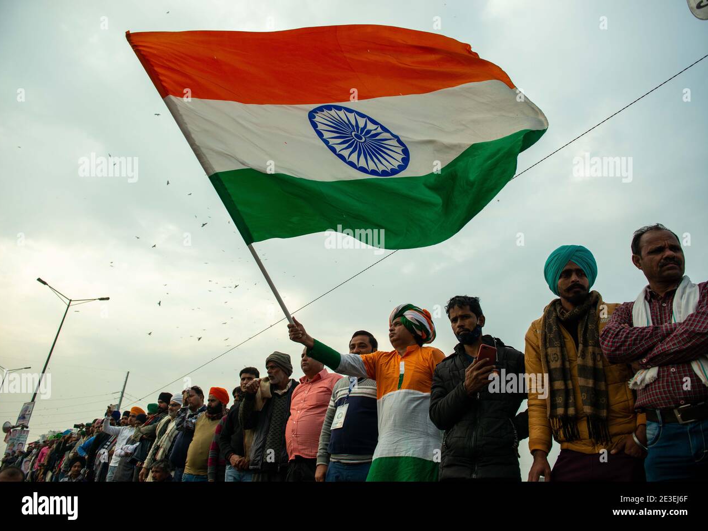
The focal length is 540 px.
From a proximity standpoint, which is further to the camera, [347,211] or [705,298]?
[347,211]

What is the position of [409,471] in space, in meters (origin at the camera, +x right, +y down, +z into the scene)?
(0.41, 1.52, 3.95)

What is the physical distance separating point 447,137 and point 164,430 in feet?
22.4

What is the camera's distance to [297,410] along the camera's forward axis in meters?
5.62

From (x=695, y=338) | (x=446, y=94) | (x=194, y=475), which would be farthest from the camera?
(x=194, y=475)

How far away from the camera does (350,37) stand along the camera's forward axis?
191 inches

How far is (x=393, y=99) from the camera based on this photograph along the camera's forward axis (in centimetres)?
483

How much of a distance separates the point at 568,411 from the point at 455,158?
8.13 feet

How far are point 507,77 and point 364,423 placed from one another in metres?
3.60

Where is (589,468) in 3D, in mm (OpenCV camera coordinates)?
(1348, 1162, 3065)

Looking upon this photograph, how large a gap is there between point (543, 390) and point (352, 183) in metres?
2.11

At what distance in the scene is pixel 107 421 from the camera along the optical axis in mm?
12358

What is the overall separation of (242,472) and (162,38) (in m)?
4.53

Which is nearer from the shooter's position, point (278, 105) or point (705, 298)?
point (705, 298)

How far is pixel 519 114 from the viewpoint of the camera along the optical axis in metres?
5.05

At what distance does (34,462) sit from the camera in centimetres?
1953

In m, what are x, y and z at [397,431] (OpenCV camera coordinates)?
(0.33, 1.28, 4.14)

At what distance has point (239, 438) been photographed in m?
6.33

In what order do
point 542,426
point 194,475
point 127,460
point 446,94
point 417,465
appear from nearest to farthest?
point 542,426 < point 417,465 < point 446,94 < point 194,475 < point 127,460

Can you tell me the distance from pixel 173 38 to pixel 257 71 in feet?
2.26

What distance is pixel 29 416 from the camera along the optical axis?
2208cm

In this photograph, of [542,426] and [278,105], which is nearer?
[542,426]

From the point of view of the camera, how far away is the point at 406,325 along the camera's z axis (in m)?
4.67
